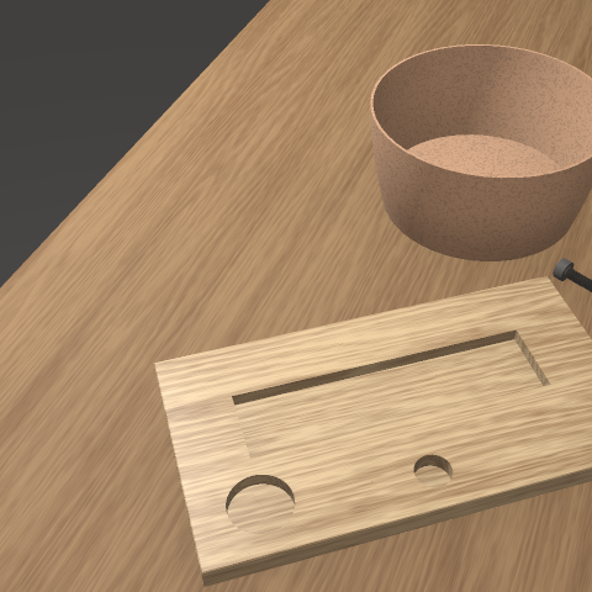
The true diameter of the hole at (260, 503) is 1in.
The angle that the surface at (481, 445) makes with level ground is 0°.
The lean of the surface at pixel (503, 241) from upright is 11°.
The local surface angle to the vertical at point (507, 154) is 90°.
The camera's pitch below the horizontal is 44°.
